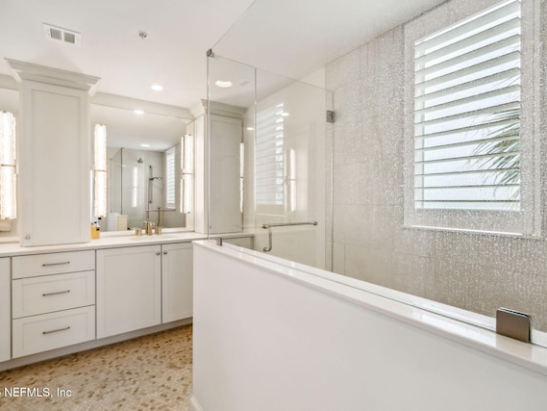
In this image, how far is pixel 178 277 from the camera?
2.72 meters

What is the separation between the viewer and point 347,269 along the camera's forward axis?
1.09 m

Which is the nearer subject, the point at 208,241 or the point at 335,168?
the point at 335,168

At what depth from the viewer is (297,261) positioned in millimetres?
1141

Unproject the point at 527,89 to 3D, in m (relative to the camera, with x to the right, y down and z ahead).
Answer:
(0.69, -0.31, 0.77)

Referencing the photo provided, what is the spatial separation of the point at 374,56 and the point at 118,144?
2544mm

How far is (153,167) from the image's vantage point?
118 inches

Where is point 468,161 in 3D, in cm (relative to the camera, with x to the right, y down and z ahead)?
(62, -14, 91)

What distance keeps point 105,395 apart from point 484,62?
2559 mm

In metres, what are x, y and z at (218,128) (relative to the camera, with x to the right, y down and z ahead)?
(-0.37, -0.52, 1.90)

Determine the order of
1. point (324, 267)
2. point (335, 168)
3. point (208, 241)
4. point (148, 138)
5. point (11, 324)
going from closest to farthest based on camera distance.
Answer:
point (324, 267) < point (335, 168) < point (208, 241) < point (11, 324) < point (148, 138)

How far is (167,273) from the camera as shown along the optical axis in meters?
2.67

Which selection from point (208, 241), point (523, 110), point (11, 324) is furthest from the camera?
point (11, 324)

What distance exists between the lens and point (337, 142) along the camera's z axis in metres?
1.41

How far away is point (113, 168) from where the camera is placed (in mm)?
2763

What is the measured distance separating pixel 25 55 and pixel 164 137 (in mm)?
1264

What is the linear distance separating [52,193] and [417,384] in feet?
8.84

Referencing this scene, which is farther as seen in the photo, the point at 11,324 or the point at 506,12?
the point at 11,324

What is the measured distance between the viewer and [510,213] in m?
0.79

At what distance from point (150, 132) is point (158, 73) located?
85cm

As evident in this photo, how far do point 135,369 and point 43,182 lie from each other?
1594mm

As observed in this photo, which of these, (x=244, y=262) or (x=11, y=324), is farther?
(x=11, y=324)

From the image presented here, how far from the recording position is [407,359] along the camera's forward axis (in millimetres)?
587
